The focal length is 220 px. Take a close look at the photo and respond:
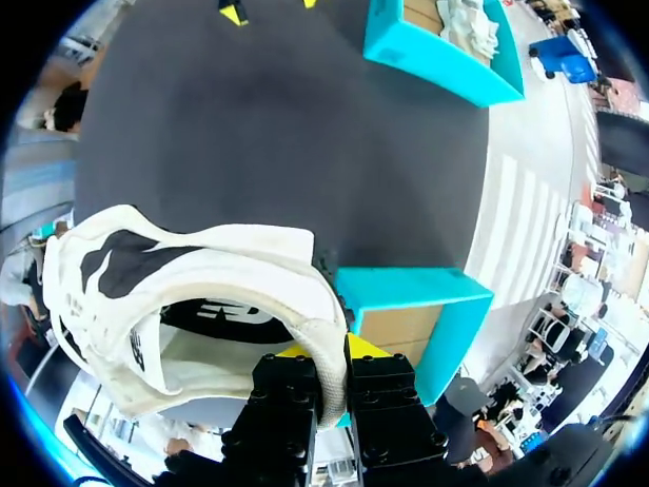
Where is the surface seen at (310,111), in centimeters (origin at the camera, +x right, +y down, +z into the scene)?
(-2.6, -21.9, 32.1)

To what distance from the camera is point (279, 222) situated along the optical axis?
370 mm

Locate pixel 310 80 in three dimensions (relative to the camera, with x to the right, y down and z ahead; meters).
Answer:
(-0.028, -0.276, 0.302)

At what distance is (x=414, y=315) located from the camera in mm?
484

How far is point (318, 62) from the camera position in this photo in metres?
0.292

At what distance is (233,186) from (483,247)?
6.017ft

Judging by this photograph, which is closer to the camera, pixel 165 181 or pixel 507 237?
pixel 165 181

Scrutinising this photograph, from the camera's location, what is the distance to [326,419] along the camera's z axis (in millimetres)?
81

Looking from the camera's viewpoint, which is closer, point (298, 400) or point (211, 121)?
point (298, 400)

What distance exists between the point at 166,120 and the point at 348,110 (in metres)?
0.324

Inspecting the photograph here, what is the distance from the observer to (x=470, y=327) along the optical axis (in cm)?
38.9

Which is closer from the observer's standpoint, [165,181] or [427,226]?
[165,181]

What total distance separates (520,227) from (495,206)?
1.788 feet

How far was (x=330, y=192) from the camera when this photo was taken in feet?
1.211

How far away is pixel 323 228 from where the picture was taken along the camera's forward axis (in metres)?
0.386

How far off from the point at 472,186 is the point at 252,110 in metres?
0.473

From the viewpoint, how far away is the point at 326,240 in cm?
39.4

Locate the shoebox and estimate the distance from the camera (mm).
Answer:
[415, 299], 306 mm

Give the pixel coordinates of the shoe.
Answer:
(173, 279)
